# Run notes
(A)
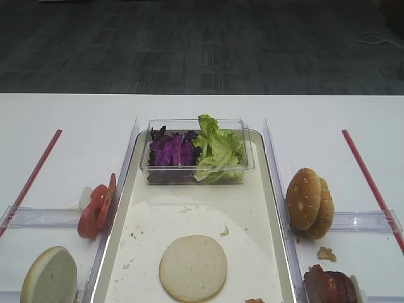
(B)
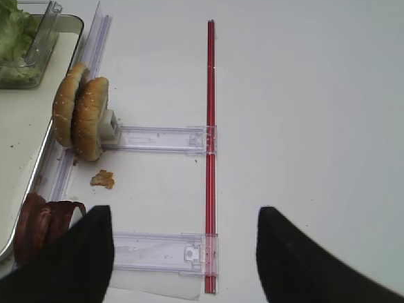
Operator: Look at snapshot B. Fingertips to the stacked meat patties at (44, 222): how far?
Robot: Around 205 millimeters, I'd say.
